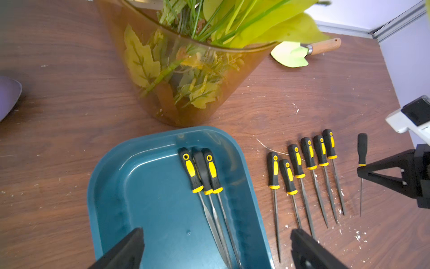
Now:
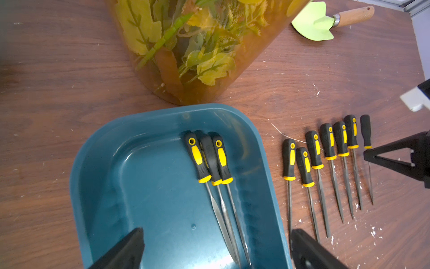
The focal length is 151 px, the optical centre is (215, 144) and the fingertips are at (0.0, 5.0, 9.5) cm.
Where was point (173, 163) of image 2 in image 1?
[170, 176]
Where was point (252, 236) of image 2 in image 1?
[242, 241]
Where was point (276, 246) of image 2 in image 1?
[262, 250]
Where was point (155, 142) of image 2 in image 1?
[154, 158]
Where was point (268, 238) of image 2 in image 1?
[256, 243]
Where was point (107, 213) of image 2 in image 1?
[113, 219]
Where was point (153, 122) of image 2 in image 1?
[153, 142]
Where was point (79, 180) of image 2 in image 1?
[94, 190]
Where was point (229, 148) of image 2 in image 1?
[219, 162]
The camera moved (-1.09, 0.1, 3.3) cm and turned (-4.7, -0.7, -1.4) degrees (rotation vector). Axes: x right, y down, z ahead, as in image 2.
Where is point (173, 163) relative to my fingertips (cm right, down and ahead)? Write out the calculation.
Same point in image 1: (170, 176)
Lens distortion: small
Without the rotation = (170, 176) rotated by (4.7, 0.7, 1.4) degrees = (172, 162)
Shift in x = 172 − 173 = -1 px, too small to triangulate
Depth ≈ 19.2 cm
Right of the camera ≈ -5.2 cm
Down from the camera ≈ 2.2 cm
Offset = (right, down, depth) − fingertips = (-5.2, 2.2, 19.2) − (0.0, 5.0, 9.5) = (-5.2, -2.8, 9.7) cm
Between the fingers? no
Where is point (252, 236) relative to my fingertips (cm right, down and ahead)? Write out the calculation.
Same point in image 1: (242, 241)
Lens distortion: small
Without the rotation = (242, 241) rotated by (4.7, 0.7, 1.4) degrees = (240, 225)
Shift in x = 240 − 252 = -12 px
Pixels from centre = 240 − 215 = 25 px
Depth = (focal length × move right − pixels from centre × move ahead) ÷ shift = (151 × (-1.09) − 25 × 3.3) ÷ (-12) = (-164.59 − 82.5) ÷ (-12) = -247.09 ÷ (-12) = 20.6 cm
Right of the camera ≈ 5.2 cm
Down from the camera ≈ 11.6 cm
Offset = (right, down, depth) − fingertips = (5.2, 11.6, 20.6) − (0.0, 5.0, 9.5) = (5.2, 6.6, 11.1) cm
Between the fingers? no
